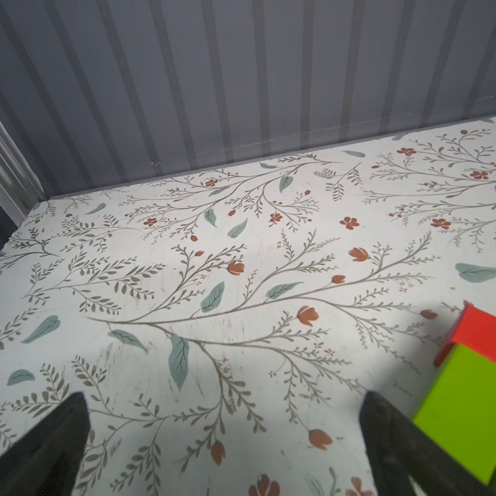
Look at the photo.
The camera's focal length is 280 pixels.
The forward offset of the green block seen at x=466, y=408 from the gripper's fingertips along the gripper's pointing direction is 0.7 inches.
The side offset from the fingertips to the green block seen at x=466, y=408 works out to 4.3 inches right.
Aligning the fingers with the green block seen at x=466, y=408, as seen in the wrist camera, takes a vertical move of 1.2 inches down.
